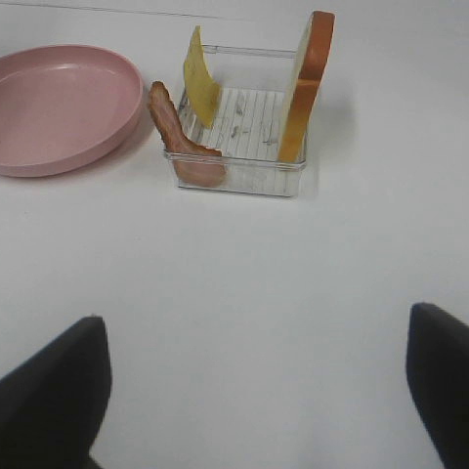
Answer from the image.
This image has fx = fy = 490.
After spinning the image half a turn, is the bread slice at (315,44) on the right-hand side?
no
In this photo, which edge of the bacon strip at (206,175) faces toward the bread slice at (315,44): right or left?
right
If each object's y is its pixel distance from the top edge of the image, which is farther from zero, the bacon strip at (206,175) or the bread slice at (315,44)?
the bacon strip
